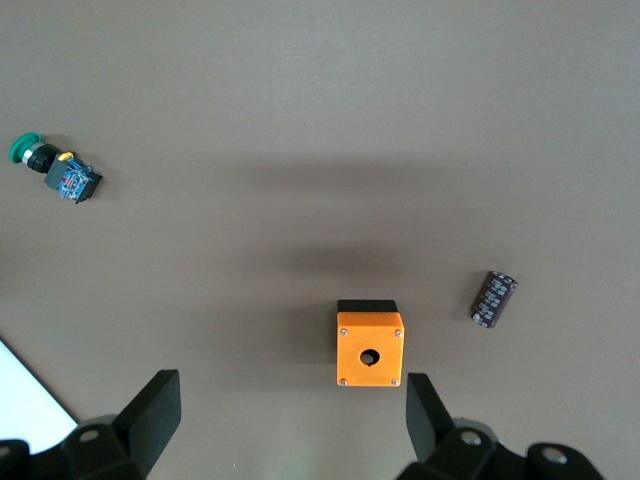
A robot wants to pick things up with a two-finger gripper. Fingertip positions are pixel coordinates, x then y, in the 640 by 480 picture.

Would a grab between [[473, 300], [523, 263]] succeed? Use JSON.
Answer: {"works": false, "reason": "finger_hits_object"}

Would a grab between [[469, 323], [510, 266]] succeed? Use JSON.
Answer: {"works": true}

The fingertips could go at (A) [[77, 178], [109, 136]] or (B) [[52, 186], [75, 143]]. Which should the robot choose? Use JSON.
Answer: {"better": "B", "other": "finger_hits_object"}

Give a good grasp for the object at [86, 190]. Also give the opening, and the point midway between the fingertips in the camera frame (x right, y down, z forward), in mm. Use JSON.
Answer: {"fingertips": [[53, 193], [79, 140]], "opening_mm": 72, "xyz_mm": [-281, -81, 420]}

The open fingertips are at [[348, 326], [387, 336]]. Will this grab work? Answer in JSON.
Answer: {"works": false, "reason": "too_narrow"}

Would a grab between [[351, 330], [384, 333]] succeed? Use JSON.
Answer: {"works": false, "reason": "too_narrow"}

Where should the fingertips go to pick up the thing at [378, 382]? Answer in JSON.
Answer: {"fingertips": [[328, 340], [406, 341]]}

